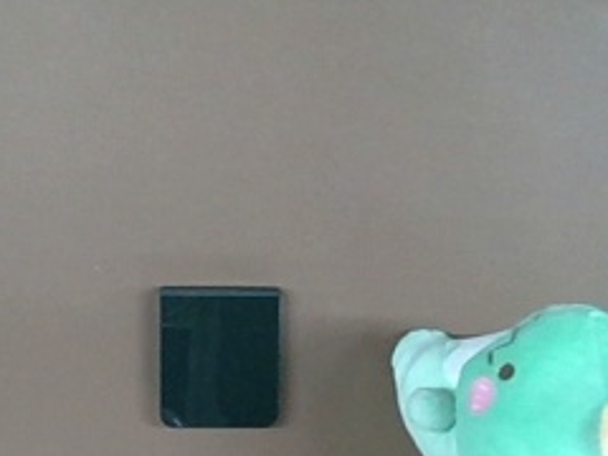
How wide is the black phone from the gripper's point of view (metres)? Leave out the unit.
0.074
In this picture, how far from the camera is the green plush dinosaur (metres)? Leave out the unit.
0.422
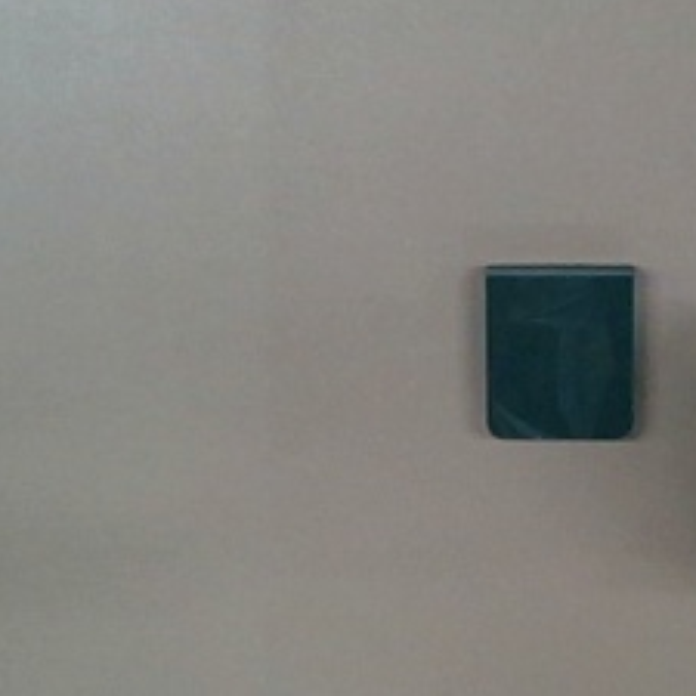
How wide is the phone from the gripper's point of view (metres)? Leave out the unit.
0.075
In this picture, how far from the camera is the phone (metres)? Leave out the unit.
0.580
